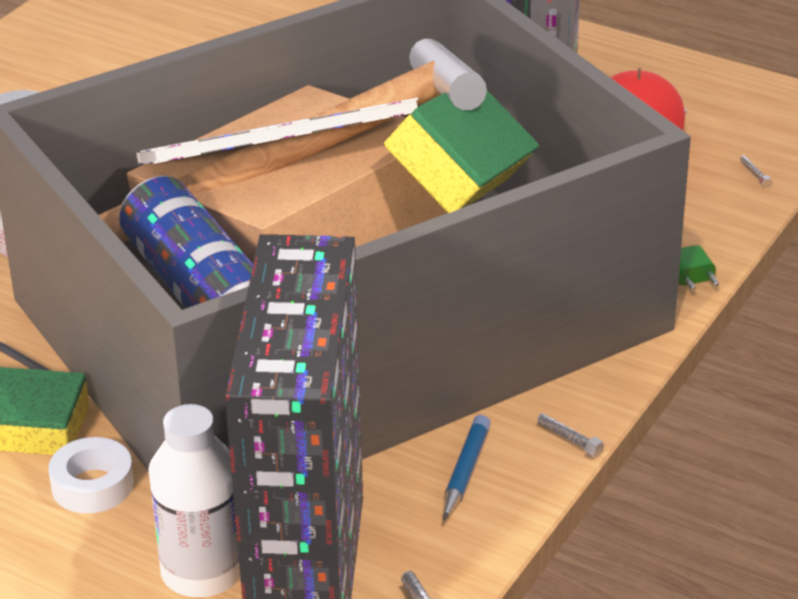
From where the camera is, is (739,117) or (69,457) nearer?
(69,457)

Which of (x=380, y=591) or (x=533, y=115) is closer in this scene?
(x=380, y=591)

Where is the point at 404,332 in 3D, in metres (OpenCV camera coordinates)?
(0.004, 0.022, 1.366)

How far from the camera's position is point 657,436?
2.64 m

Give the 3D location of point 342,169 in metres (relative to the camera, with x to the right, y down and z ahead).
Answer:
(-0.040, -0.092, 1.440)

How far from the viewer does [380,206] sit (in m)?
1.45

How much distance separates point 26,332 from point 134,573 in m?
0.28

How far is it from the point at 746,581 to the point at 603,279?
1.08 m

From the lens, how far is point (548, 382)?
147.3 cm

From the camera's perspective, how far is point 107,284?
1.34m

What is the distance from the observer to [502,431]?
1431 mm

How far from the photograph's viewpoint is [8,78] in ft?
5.98

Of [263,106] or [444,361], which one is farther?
[263,106]

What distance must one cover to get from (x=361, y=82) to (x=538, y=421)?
0.34 metres

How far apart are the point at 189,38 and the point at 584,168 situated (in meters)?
0.60

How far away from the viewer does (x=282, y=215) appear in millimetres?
1390

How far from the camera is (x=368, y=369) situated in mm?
1366
